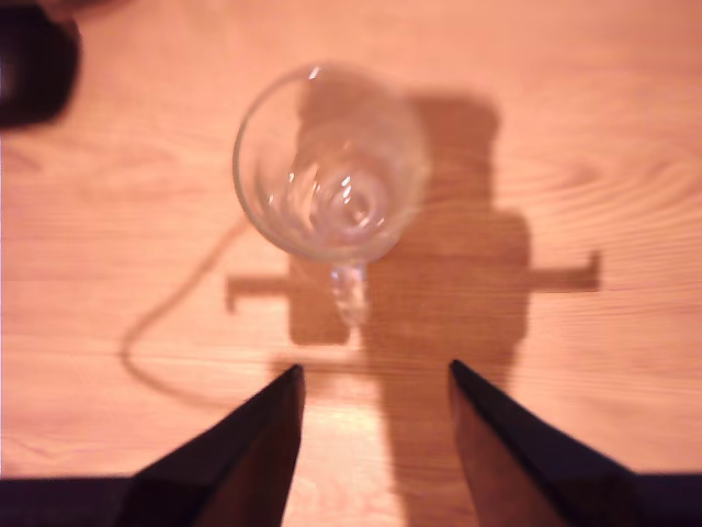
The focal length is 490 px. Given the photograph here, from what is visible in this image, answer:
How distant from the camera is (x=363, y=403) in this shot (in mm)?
263

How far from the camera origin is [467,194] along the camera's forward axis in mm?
266

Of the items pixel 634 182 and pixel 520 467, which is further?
pixel 634 182

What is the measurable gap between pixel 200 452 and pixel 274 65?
0.797 feet

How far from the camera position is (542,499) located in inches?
3.06

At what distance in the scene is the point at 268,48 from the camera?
0.916ft

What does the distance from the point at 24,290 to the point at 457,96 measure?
0.864ft

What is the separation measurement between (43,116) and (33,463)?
0.19 meters

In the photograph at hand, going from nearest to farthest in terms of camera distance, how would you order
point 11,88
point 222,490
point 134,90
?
point 222,490, point 11,88, point 134,90

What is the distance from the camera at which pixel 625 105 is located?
0.26 meters

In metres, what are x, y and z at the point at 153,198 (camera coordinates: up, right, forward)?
(0.042, -0.117, 0.277)

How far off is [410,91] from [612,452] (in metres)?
0.22

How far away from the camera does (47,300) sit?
0.910 ft

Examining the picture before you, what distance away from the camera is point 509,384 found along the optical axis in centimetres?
25.9

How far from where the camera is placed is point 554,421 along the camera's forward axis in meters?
0.26

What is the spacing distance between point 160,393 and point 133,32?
0.671 ft

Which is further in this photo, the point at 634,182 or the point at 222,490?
the point at 634,182

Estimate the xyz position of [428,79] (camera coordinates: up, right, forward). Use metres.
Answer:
(0.107, 0.036, 0.272)

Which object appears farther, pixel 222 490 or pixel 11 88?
pixel 11 88

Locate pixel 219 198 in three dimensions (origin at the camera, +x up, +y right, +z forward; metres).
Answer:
(0.042, -0.079, 0.274)

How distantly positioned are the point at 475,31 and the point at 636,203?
0.13 m

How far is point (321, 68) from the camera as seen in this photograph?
0.27 meters

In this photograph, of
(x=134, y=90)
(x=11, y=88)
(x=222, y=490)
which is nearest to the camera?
(x=222, y=490)
